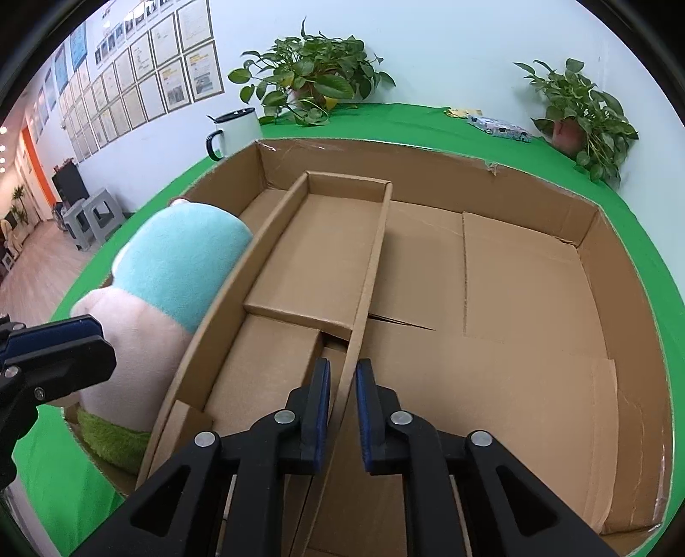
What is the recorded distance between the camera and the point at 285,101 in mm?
572

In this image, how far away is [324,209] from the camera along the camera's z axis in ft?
0.666

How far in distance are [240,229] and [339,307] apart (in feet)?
0.259

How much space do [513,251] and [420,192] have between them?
12.0cm

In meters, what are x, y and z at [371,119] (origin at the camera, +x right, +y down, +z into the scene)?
(0.075, -0.476, 0.584)

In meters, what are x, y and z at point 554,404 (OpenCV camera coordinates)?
(0.154, 0.078, 0.134)

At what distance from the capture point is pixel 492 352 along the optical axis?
167mm

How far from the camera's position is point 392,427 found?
72mm

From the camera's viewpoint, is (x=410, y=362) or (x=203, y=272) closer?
(x=203, y=272)

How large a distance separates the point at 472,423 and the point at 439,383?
0.036 m

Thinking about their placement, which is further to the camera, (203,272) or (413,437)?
(203,272)

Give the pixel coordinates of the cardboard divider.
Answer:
[368, 300]

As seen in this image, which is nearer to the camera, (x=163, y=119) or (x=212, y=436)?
(x=212, y=436)

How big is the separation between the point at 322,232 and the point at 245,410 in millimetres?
128

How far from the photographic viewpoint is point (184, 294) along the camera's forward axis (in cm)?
12.0

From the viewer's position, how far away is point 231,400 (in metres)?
0.126

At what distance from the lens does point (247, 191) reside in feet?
0.957

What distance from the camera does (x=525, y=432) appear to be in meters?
0.128
